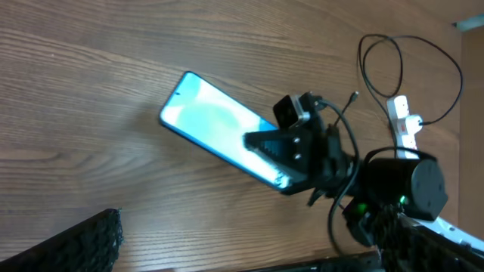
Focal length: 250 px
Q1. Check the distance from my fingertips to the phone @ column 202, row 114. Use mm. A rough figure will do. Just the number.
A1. 171

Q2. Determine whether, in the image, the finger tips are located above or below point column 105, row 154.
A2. below

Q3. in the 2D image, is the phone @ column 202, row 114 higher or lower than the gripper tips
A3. higher

